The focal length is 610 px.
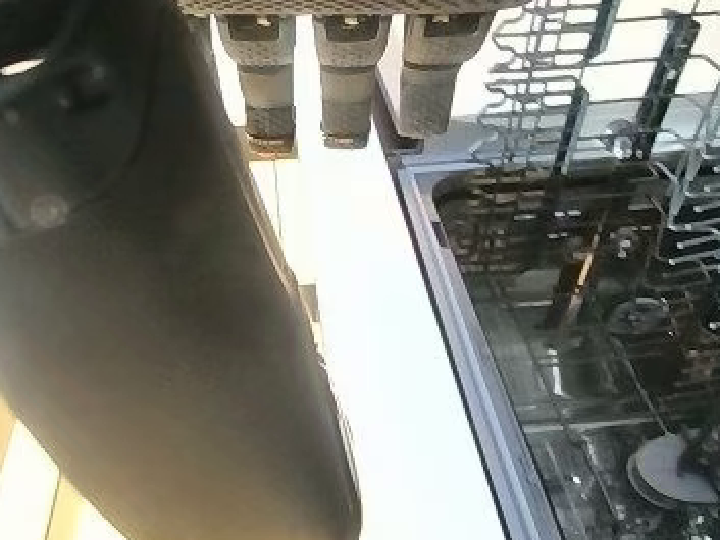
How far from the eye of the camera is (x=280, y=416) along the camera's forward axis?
77 millimetres

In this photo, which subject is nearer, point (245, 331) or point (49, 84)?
point (49, 84)

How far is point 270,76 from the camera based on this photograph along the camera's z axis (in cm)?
15.6

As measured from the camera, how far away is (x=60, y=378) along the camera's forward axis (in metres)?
0.064

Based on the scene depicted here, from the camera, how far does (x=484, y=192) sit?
61.8cm

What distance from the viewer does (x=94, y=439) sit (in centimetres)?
7.2

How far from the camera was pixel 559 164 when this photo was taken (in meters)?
0.622

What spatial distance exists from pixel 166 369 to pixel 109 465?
21mm

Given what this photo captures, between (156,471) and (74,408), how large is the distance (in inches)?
0.59

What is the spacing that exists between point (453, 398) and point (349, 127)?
0.261m

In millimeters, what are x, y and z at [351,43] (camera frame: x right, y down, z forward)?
(-2, -57, 154)

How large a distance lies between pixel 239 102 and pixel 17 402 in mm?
115

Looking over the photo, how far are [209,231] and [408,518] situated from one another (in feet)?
1.029

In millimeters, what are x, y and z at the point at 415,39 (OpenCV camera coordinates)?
(12, -51, 135)

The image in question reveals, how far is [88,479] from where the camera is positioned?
0.078 meters

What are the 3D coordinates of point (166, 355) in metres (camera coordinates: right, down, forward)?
(-0.021, 0.009, 0.064)

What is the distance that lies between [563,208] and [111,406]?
0.614 metres

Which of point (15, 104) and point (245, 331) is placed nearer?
point (15, 104)

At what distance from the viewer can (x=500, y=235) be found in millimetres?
624

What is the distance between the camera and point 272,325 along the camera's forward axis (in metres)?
0.070

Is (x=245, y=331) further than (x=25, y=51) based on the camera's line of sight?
Yes
